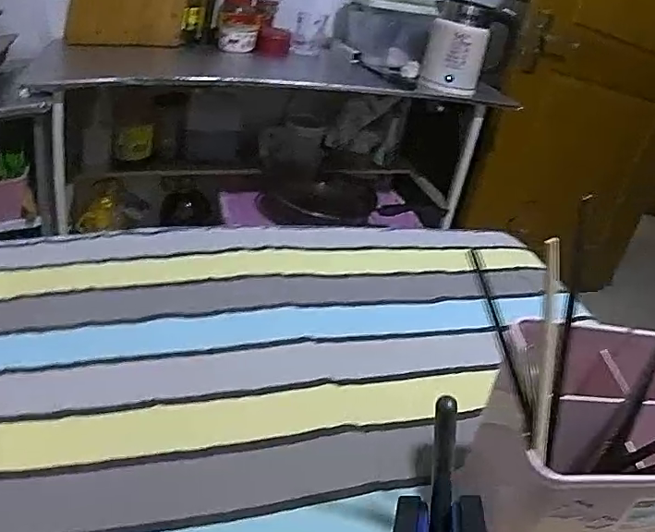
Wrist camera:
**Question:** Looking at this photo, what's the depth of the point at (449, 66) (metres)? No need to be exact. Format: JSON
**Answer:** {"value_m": 1.3}

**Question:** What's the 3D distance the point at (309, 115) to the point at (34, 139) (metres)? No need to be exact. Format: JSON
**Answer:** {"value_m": 0.8}

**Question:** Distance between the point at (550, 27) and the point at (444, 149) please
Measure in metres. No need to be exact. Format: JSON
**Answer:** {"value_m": 0.5}

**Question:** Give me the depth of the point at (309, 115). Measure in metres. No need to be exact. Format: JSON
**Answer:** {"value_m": 1.6}

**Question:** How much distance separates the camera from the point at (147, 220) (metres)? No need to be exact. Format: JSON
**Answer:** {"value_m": 1.6}

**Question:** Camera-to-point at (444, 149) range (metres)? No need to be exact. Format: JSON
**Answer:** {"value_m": 1.6}

